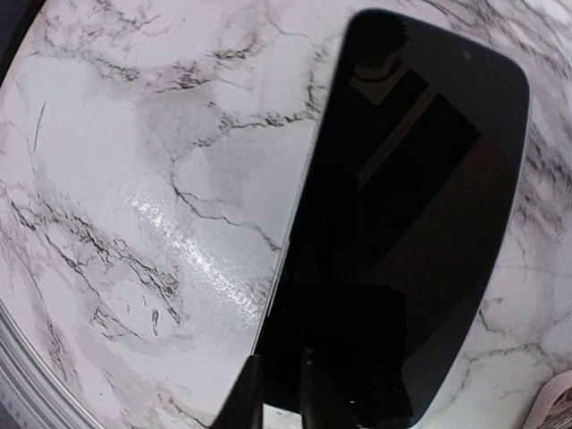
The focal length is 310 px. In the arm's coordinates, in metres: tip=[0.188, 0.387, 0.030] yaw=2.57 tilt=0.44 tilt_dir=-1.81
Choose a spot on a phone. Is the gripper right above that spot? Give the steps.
Phone: pixel (404, 207)
Spot straight below the gripper: (288, 345)
Error right in the picture ~ 0.041 m
Error up in the picture ~ 0.053 m
Picture right, in the arm's axes = (cos(yaw), sin(yaw)) = (cos(2.57), sin(2.57)) = (-0.841, 0.541)
Picture up, in the arm's axes = (-sin(yaw), cos(yaw)) = (-0.541, -0.841)
Move = error right * picture right + error up * picture up = 0.041 * (-0.841, 0.541) + 0.053 * (-0.541, -0.841) = (-0.063, -0.022) m
Goal = tip + move = (0.188, 0.387) + (-0.063, -0.022) = (0.125, 0.365) m
Length of the move = sqrt((-0.063)**2 + (-0.022)**2) = 0.067 m
Lined up (within 0.02 m)? 0.067 >= 0.02, so no
